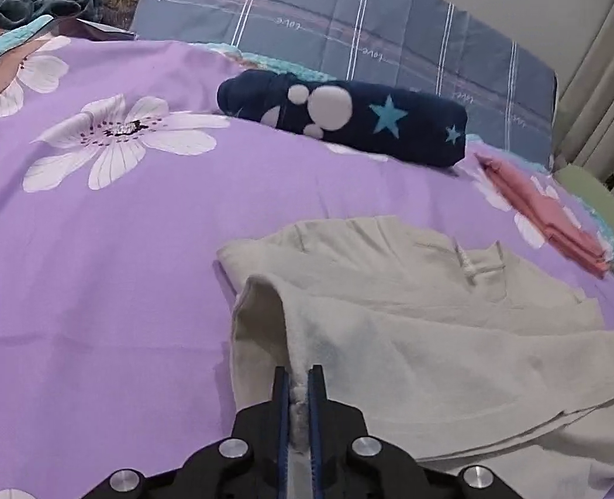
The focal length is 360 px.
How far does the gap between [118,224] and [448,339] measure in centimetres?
24.4

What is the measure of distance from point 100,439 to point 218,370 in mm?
71

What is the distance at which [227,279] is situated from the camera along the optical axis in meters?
0.221

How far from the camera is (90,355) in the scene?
0.158 meters

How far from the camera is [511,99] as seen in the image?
1.084 m

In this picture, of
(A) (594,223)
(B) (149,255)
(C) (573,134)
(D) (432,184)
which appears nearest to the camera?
(B) (149,255)

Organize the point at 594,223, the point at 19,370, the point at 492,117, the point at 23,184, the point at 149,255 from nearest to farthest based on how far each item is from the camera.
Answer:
the point at 19,370, the point at 149,255, the point at 23,184, the point at 594,223, the point at 492,117

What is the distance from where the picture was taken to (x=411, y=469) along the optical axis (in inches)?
2.61

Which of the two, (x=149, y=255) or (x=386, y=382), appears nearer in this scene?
(x=386, y=382)

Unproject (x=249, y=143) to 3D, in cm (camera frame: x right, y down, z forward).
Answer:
(-6.1, -11.6, 37.4)

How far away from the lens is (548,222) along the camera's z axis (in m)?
0.459

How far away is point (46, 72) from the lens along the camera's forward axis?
381mm

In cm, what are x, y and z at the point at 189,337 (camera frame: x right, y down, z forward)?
(-6.4, 4.7, 18.4)

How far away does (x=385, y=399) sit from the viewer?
16.9 cm

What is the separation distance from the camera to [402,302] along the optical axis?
247mm

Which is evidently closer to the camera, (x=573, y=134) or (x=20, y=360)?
(x=20, y=360)

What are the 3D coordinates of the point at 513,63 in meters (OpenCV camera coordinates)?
(0.771, -0.724, 1.065)

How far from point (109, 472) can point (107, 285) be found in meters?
0.113

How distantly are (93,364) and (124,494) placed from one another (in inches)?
4.87

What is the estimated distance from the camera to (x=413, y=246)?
30.8 centimetres

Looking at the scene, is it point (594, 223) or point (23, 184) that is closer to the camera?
point (23, 184)

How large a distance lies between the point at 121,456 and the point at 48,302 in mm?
106

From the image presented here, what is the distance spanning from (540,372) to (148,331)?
0.289 metres
